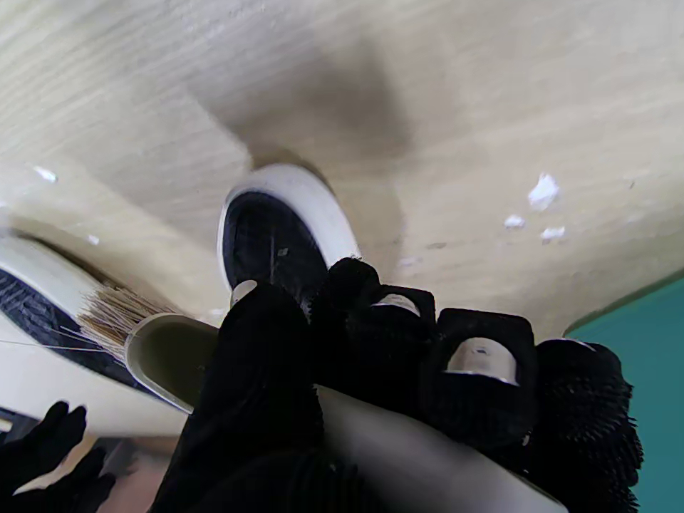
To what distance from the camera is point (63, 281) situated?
0.943ft

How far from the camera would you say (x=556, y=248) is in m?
0.23

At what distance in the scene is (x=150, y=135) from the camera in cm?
21.4

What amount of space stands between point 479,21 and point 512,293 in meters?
0.18

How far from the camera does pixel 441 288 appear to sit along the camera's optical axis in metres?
0.28

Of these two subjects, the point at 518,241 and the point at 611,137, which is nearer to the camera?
the point at 611,137

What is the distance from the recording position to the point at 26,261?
28.1 cm

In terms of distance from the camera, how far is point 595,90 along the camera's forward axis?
152 millimetres

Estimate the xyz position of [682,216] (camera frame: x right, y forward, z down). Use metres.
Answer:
(0.179, 0.190, -0.021)

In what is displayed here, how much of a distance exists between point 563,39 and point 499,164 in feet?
0.20

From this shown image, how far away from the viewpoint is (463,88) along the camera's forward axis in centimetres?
16.3

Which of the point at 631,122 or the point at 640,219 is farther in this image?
the point at 640,219

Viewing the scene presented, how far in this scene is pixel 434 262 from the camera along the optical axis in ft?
0.84

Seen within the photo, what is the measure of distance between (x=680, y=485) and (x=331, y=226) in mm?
216

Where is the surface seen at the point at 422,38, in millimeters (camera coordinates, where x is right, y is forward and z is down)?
(32, 150, -83)

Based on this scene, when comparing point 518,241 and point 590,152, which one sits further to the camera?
point 518,241

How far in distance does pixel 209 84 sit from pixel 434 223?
0.444 ft

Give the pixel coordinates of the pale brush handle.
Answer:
(397, 449)
